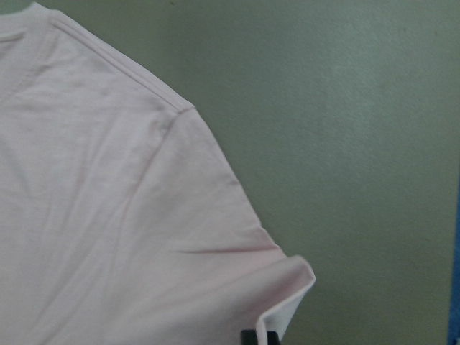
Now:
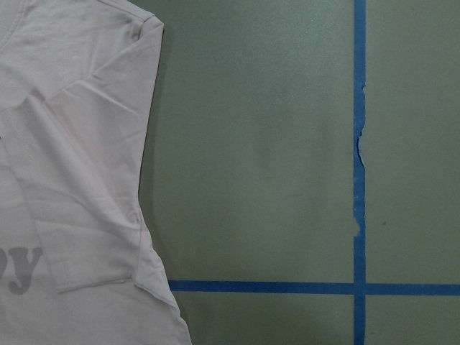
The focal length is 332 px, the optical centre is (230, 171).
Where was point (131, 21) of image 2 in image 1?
[162, 109]
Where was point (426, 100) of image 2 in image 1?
out of view
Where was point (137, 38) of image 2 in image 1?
[166, 132]
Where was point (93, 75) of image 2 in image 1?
[98, 168]
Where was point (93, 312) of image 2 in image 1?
out of view
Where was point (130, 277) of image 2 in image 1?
out of view
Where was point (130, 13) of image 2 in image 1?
[163, 99]
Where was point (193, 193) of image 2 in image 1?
out of view
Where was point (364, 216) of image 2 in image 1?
out of view
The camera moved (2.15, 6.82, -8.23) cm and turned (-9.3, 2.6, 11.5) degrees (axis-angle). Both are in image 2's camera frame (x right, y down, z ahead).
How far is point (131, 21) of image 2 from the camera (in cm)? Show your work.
In image 1: (162, 109)
Lens distortion: small
With the camera's turn undone = (162, 109) rotated by (9.3, -2.6, -11.5) degrees = (126, 68)
Shift in y = 68 - 21 = 47 px
Pixels from centre = 68 - 171 = -103 px
Depth = (focal length · move down - pixels from centre · move ahead) / shift = (332 · 6.82 - (-103) · (-8.23)) / 47 = (2264.24 - 847.69) / 47 = 1416.55 / 47 = 30.1 cm
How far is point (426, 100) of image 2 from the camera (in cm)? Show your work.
In image 1: out of view, so can't triangulate
Depth ≈ 28.6 cm
